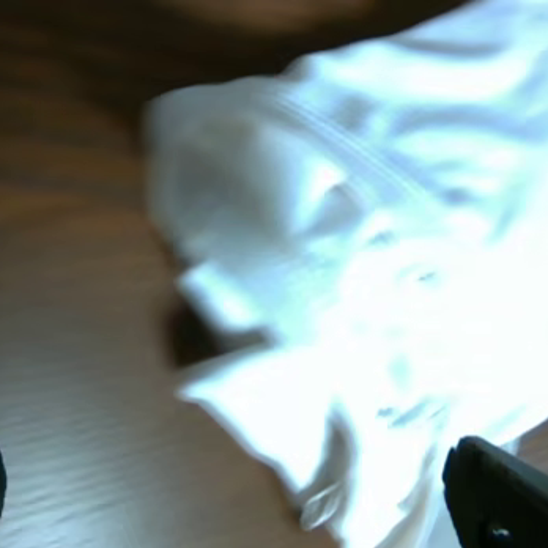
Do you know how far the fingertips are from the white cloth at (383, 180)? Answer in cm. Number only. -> 10.0
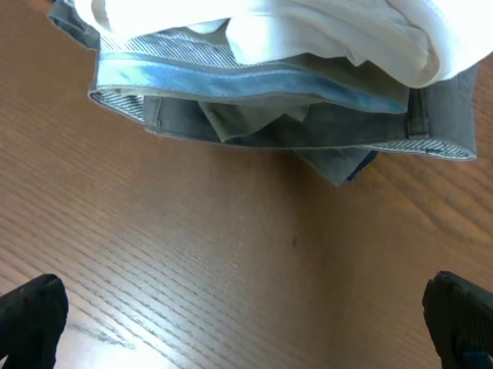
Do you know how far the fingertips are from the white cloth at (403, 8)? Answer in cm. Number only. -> 16.8
